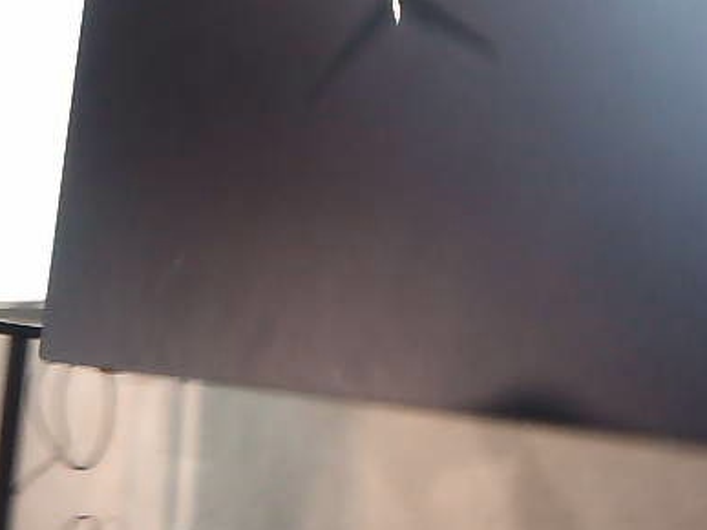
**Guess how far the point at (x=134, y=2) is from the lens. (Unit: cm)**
30.8

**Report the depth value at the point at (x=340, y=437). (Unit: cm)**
131.6

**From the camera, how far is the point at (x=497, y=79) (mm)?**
173

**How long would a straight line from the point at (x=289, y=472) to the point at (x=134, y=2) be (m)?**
1.172

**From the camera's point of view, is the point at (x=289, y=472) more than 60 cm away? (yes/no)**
yes

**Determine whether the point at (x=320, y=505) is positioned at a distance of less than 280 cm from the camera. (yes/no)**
yes

